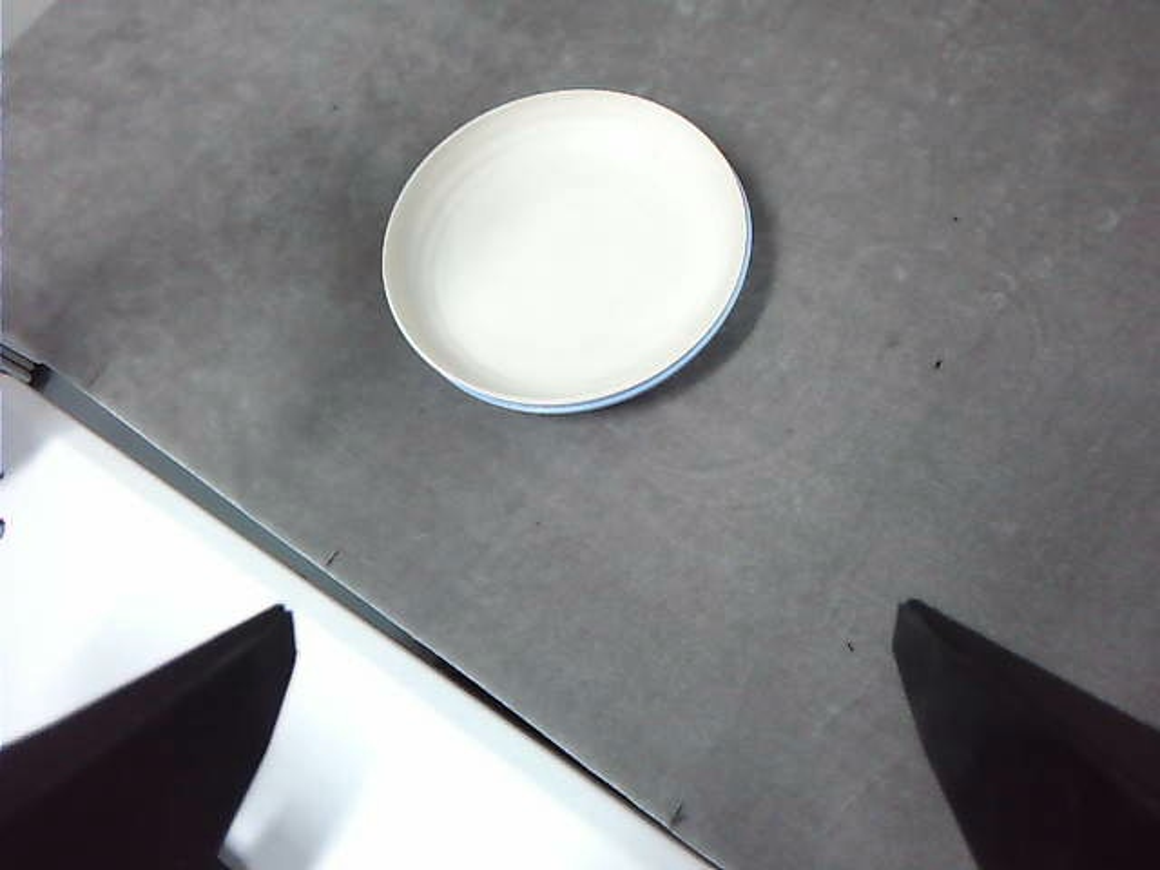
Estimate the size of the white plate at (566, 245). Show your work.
Physical size ≈ 19.7 cm
Edges: (442, 374), (691, 126)
Size in the image = √((691 − 442)² + (374 − 126)²) = 351 px
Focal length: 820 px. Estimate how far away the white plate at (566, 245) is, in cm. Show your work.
Depth = focal length × physical size / size in the image = 820 × 19.7 / 351 = 46.0 cm
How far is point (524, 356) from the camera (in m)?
0.451
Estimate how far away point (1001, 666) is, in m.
0.099
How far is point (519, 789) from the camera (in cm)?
37.5
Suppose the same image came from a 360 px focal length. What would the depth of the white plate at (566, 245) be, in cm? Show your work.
Depth = focal length × physical size / size in the image = 360 × 19.7 / 351 = 20.2 cm
